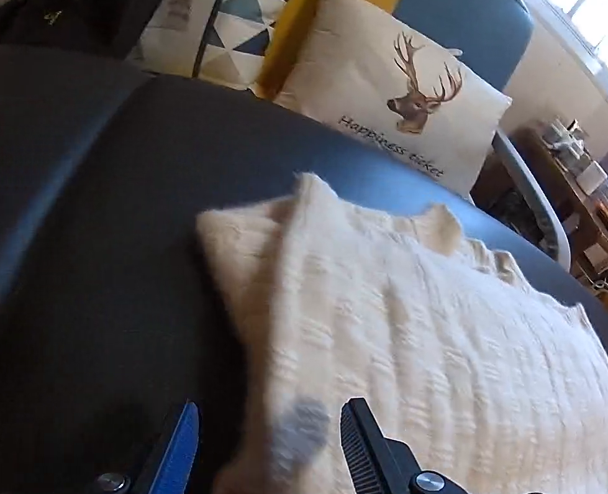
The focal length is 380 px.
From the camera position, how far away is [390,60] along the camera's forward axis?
2.269 feet

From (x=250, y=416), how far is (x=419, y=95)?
29.87 inches

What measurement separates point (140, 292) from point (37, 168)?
0.114 m

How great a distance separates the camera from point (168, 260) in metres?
0.189

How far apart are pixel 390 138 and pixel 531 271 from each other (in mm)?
451

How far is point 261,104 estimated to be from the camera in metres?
0.349

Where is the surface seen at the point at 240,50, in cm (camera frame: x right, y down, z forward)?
(-11.0, -37.9, 65.5)

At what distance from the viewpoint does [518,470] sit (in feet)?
0.543

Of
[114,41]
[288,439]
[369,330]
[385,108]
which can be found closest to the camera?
[288,439]

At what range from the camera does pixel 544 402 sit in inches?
8.12

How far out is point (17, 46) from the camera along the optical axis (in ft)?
0.885

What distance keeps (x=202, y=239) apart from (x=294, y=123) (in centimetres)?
19.6

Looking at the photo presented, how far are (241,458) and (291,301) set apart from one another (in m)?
0.066

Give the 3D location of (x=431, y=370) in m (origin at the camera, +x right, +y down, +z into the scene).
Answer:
(0.063, 0.057, 0.170)

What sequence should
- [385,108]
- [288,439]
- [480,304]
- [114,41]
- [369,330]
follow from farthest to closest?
[385,108]
[114,41]
[480,304]
[369,330]
[288,439]

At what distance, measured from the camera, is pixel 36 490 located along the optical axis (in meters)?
0.094

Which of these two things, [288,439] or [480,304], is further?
[480,304]

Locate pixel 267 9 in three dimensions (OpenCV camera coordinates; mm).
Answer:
(-54, -455, 622)

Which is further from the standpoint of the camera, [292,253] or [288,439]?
[292,253]

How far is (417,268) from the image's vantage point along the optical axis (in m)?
0.220

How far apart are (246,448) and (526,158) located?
59.08 inches

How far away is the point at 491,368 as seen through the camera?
194mm

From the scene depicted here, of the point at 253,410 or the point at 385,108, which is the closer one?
the point at 253,410
